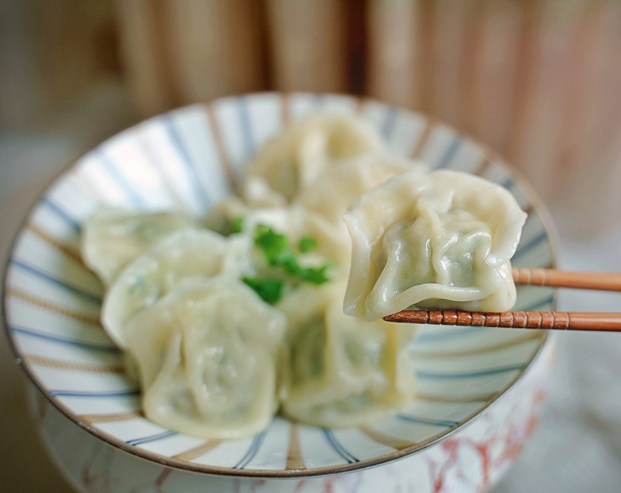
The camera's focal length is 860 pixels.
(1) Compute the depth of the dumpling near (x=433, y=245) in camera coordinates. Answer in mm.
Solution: 244mm.
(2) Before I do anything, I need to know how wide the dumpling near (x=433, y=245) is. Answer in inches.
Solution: Best guess: 2.0in.
